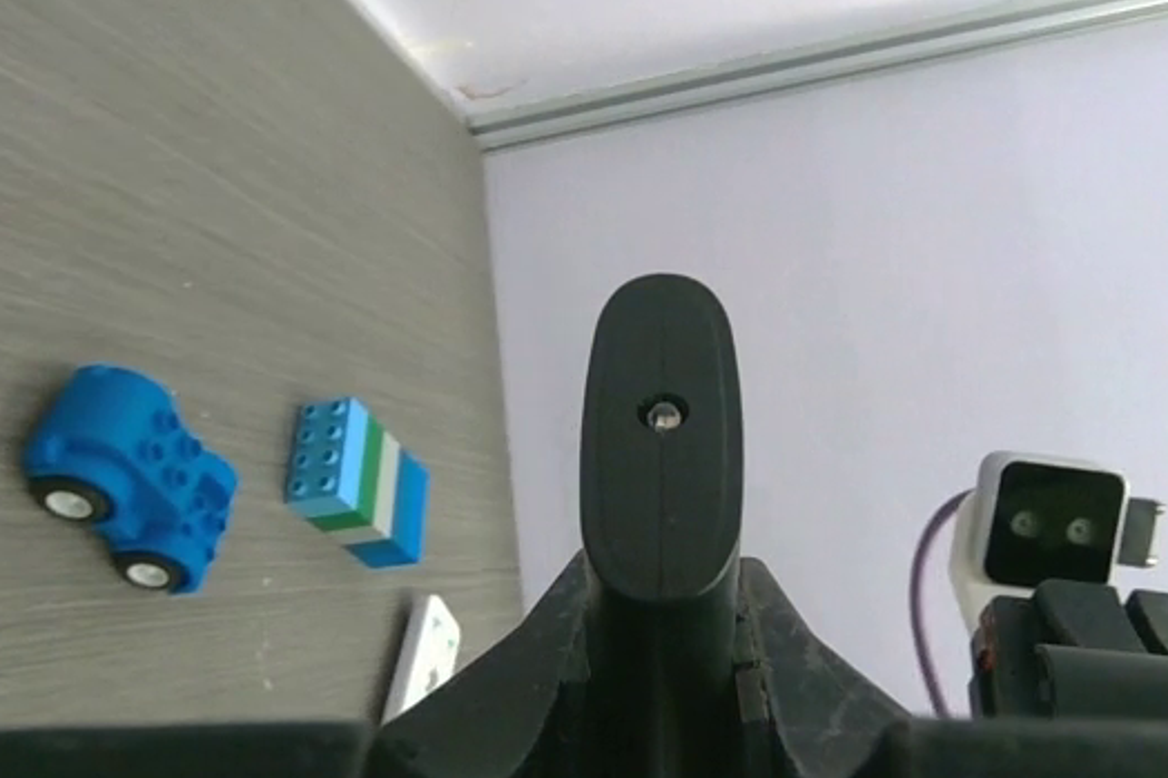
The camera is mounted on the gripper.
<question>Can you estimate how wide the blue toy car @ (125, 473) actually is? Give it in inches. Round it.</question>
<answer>Roughly 2 inches.</answer>
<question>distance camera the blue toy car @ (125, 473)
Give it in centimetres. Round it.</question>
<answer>Roughly 37 centimetres.</answer>
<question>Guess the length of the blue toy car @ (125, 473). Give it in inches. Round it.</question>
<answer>Roughly 4 inches.</answer>
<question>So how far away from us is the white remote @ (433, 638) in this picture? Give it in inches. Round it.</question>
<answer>Roughly 25 inches.</answer>
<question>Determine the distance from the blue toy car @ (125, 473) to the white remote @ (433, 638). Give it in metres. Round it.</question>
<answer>Roughly 0.29 metres.</answer>
